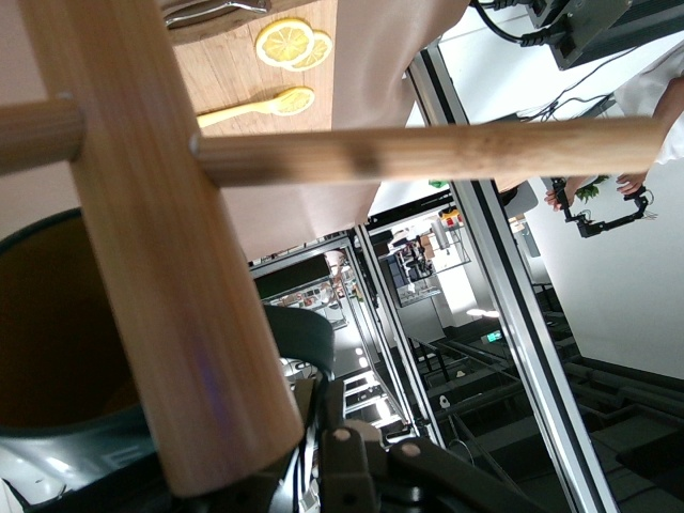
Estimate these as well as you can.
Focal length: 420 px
How far is the point at (314, 420) from me, looking through this camera, in mm? Tell me briefly.
Estimated at 146 mm.
Nearer to camera: the point at (341, 440), or the thin pegs at (428, 150)? Tell me briefly.
Closer: the thin pegs at (428, 150)
Between the point at (340, 159) and the thin pegs at (428, 150), how far is it, in mm? Tell me briefly.
Best guess: 15 mm.
What's the camera-distance offset of the point at (496, 233) beyond the point at (145, 24), in mm? Answer in a sentence.
My estimate is 436 mm.
I need the actual distance from the point at (496, 233) to the point at (145, 24), not the on-screen one. (Unit: mm) Tell me briefly.
Best guess: 489 mm.
